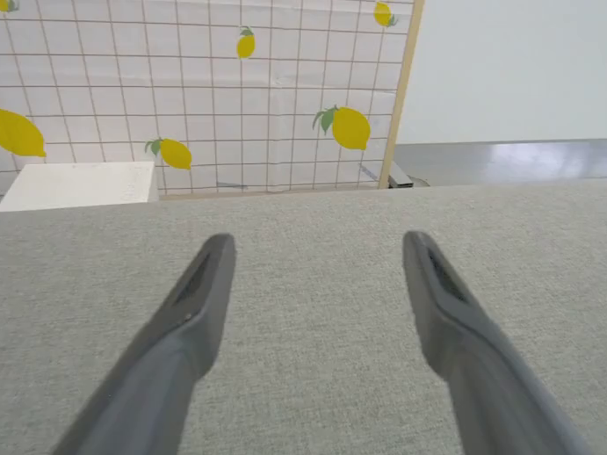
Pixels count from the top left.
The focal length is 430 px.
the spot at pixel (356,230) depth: 29.7 cm
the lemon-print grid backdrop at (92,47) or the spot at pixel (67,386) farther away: The lemon-print grid backdrop at (92,47)
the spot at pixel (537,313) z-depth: 24.0 cm
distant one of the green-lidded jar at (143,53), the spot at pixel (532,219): Not in frame
